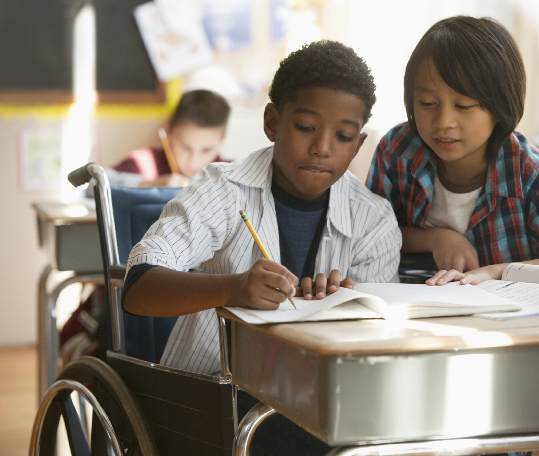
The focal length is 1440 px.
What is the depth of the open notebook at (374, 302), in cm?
170.4
